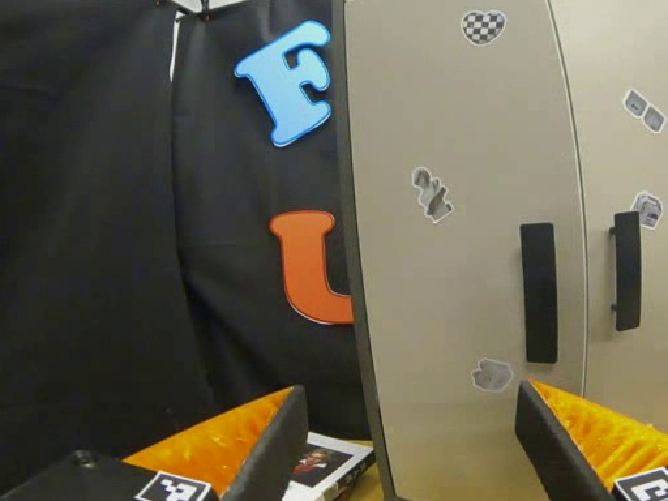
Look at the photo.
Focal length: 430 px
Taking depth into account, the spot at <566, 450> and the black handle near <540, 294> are 282 mm apart.
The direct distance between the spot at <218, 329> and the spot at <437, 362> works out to 773 mm.
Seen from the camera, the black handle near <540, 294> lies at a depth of 345 mm.
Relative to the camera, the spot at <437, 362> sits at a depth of 444 mm.
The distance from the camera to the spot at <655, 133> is 312 mm.
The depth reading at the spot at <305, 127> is 1007 mm.
